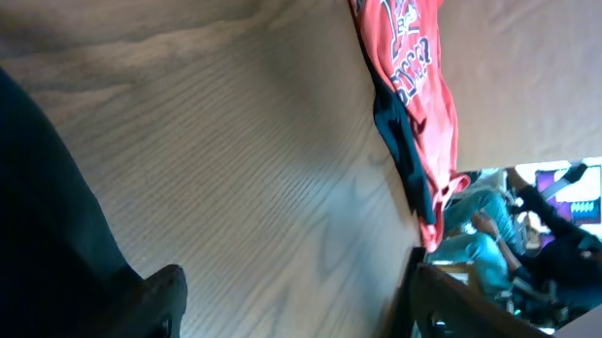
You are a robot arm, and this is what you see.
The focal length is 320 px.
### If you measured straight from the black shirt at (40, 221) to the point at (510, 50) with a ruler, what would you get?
In the real scene, the black shirt at (40, 221) and the point at (510, 50) are separated by 742 millimetres, point to point.

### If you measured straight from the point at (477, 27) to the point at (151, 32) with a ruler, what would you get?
In the real scene, the point at (477, 27) and the point at (151, 32) are separated by 636 millimetres, point to point.

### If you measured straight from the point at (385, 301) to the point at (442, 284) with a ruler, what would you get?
In the real scene, the point at (385, 301) and the point at (442, 284) are separated by 366 millimetres, point to point.

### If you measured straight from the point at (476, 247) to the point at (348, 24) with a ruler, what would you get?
In the real scene, the point at (476, 247) and the point at (348, 24) are separated by 1562 millimetres, point to point.

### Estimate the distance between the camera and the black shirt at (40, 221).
In camera coordinates, the black shirt at (40, 221) has a depth of 123 millimetres.

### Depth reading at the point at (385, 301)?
From the lens, the point at (385, 301) is about 410 millimetres away.

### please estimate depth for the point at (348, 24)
Seen from the camera, the point at (348, 24) lies at a depth of 395 millimetres.

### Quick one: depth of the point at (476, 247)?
The depth at the point at (476, 247) is 1588 millimetres.

